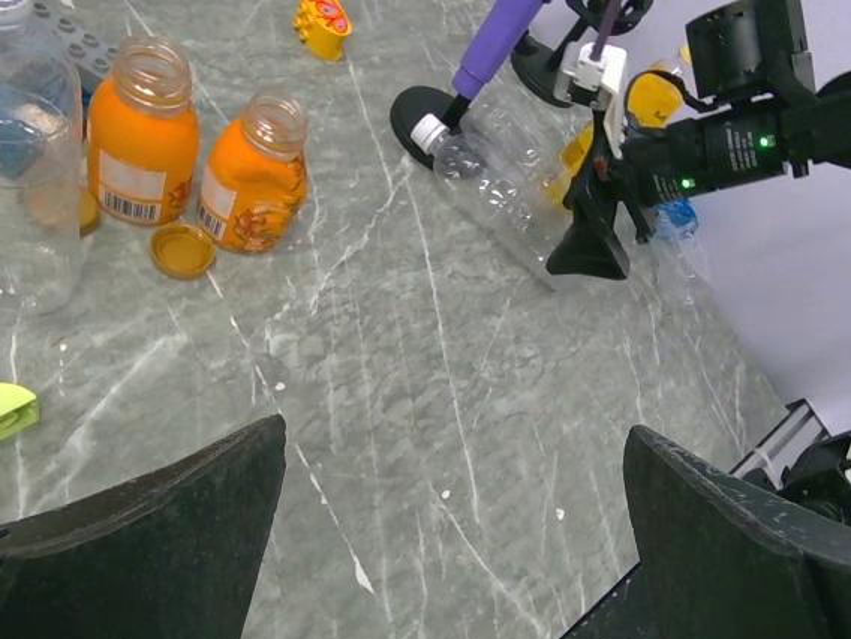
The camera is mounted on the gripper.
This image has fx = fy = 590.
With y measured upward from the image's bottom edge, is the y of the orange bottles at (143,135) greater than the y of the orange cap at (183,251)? yes
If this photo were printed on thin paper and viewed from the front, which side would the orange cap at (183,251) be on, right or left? left
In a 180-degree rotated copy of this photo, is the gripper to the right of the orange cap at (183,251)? no
